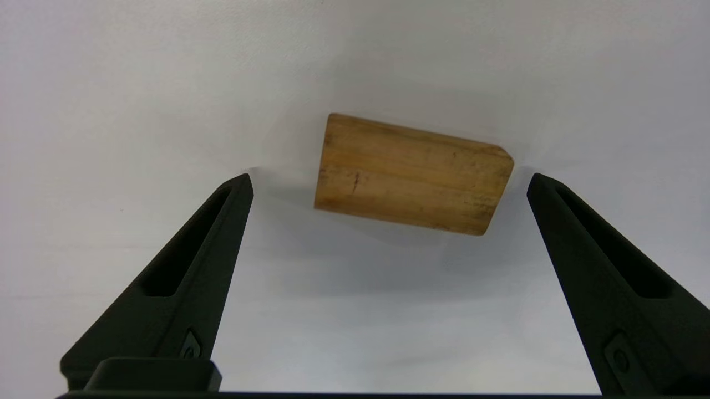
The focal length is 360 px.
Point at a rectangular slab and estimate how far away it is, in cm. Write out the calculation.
Location: (414, 175)
Edge pixels: (321, 160), (501, 196)
Size in pixels = √((501 - 321)² + (196 - 160)²) = 184 px
Real size ≈ 6.5 cm
Depth = focal length × real size / size in pixels = 360 × 6.5 / 184 = 12.7 cm
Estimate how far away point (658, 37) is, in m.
0.13
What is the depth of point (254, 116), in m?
0.13
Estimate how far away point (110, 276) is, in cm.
15.7
